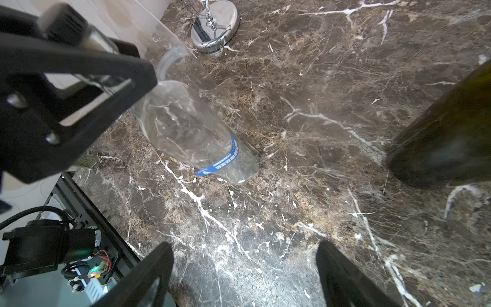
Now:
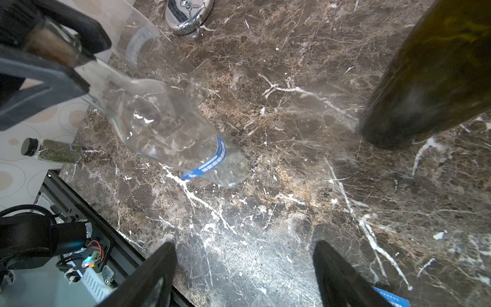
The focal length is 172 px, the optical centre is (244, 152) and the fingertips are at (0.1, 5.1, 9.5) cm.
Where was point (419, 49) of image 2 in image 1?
[472, 101]
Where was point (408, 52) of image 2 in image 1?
[458, 100]
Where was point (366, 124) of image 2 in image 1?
[395, 159]
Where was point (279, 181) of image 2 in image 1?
[298, 209]
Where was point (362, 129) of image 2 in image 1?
[390, 164]
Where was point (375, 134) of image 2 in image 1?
[405, 171]
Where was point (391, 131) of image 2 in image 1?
[424, 171]
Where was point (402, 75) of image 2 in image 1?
[448, 121]
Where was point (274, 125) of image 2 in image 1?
[295, 150]
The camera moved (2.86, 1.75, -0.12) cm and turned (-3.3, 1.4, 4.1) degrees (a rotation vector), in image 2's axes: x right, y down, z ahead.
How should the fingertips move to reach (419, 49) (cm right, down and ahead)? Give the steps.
Match in image 1: (472, 101)
Lens distortion: small
Corrected for the turn = (472, 101) rotated by (3.3, -1.4, -4.1) degrees = (461, 76)
Shift in x = 461 - 419 = 42 px
Pixels from centre = 461 - 244 = 217 px
Depth = (focal length * move right - pixels from centre * move ahead) / shift = (172 * 2.86 - 217 * (-0.12)) / 42 = (491.92 - (-26.04)) / 42 = 517.96 / 42 = 12.3 cm
Right of the camera ≈ 12.6 cm
Down from the camera ≈ -6.9 cm
From the fingertips = (right, down, depth) - fingertips = (12.6, -6.9, 12.3) - (0.1, 5.1, 9.5) = (12.5, -12.0, 2.8) cm
Would closing now pinch that exact spot? no
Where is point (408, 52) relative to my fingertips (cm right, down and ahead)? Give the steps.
Match in image 1: (458, 100)
Lens distortion: small
Corrected for the turn = (458, 100) rotated by (3.3, -1.4, -4.1) degrees = (447, 76)
Shift in x = 447 - 408 = 39 px
Pixels from centre = 447 - 244 = 203 px
Depth = (focal length * move right - pixels from centre * move ahead) / shift = (172 * 2.86 - 203 * (-0.12)) / 39 = (491.92 - (-24.36)) / 39 = 516.28 / 39 = 13.2 cm
Right of the camera ≈ 12.6 cm
Down from the camera ≈ -7.2 cm
From the fingertips = (right, down, depth) - fingertips = (12.6, -7.2, 13.2) - (0.1, 5.1, 9.5) = (12.5, -12.3, 3.7) cm
Would closing now pinch that exact spot? no
